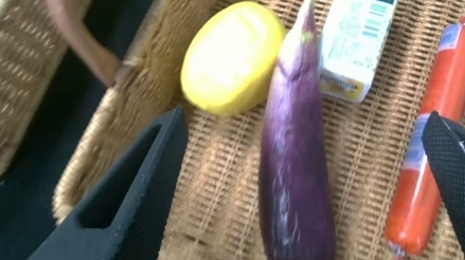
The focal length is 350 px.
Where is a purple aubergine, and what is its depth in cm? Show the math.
Location: (294, 202)
Edges: (261, 149), (323, 143)
Span in the image = √((323 - 261)² + (149 - 143)²) = 62 px
Physical span ≈ 3.7 cm
Depth = focal length × physical span / span in the image = 350 × 3.7 / 62 = 20.9 cm
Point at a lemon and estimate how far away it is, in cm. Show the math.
Location: (231, 56)
Edges: (214, 113), (248, 1)
Span in the image = √((248 - 214)² + (113 - 1)²) = 117 px
Physical span ≈ 7.8 cm
Depth = focal length × physical span / span in the image = 350 × 7.8 / 117 = 23.3 cm
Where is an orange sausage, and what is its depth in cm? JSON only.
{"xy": [416, 199], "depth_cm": 21.8}
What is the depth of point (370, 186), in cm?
24.7
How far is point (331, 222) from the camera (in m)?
0.205
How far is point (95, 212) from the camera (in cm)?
8.7
